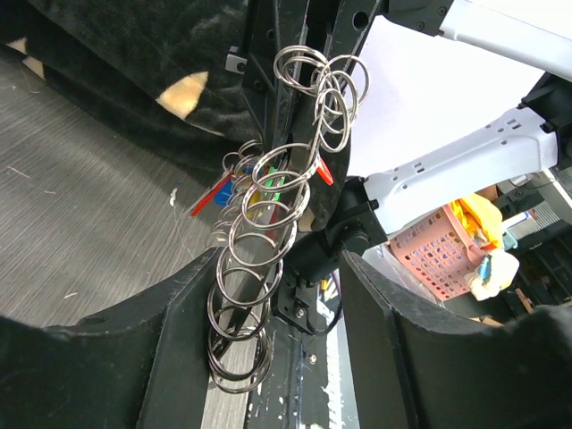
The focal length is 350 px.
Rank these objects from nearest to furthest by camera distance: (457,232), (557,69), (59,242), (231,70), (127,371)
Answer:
(127,371) < (231,70) < (59,242) < (557,69) < (457,232)

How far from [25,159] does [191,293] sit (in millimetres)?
287

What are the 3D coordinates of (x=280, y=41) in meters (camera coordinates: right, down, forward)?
(-0.003, -0.084, 0.168)

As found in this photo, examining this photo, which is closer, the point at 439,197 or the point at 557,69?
the point at 557,69

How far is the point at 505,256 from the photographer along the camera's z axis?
793 millimetres

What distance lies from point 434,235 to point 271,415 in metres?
0.614

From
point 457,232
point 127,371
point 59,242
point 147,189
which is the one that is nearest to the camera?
point 127,371

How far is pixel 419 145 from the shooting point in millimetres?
728

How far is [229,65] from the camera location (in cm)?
22.3

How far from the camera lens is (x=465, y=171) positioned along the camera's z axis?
1.236 feet

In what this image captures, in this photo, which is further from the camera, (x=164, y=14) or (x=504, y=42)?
(x=164, y=14)

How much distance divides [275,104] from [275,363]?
290mm

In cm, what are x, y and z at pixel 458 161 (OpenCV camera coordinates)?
(18.8, -6.0, 38.0)

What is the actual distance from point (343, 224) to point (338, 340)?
0.172m

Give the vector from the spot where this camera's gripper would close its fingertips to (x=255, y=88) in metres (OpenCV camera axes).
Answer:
(-0.017, -0.095, 0.065)

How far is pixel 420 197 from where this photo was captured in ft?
1.302

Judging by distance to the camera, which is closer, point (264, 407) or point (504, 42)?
point (504, 42)

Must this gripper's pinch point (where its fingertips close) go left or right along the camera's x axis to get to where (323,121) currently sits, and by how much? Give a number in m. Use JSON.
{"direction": "right", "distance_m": 0.020}

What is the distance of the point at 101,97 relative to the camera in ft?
1.183

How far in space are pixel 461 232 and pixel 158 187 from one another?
2.155 feet

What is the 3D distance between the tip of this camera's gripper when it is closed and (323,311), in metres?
0.370

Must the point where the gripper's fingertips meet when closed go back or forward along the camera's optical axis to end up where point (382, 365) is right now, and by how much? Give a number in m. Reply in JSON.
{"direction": "back", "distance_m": 0.064}

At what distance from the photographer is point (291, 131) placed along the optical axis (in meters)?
0.181

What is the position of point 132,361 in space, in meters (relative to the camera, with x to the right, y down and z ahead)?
(-0.027, 0.026, 0.061)

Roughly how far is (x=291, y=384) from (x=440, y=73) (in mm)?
589

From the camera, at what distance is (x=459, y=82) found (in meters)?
0.651

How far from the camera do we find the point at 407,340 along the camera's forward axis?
0.222 ft
